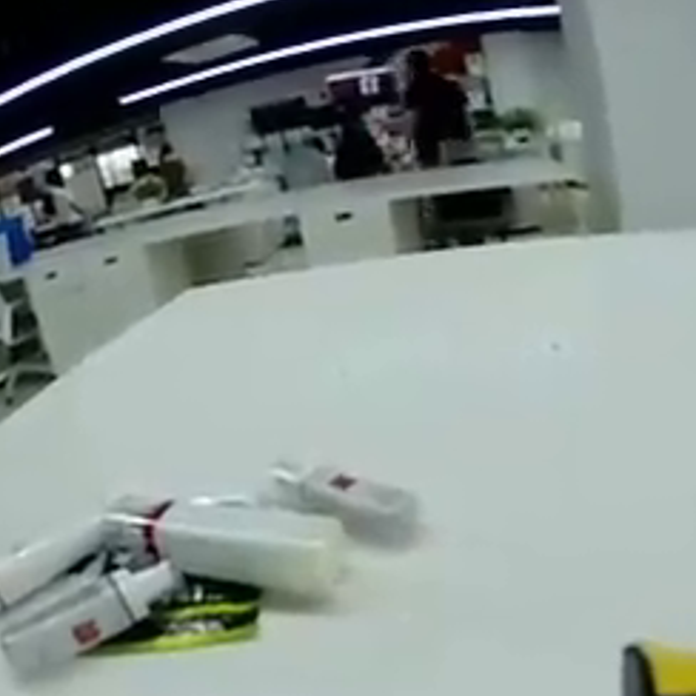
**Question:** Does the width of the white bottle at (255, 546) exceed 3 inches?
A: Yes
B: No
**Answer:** B: No

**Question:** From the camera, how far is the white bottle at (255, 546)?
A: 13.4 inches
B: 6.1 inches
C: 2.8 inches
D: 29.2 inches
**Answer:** A: 13.4 inches

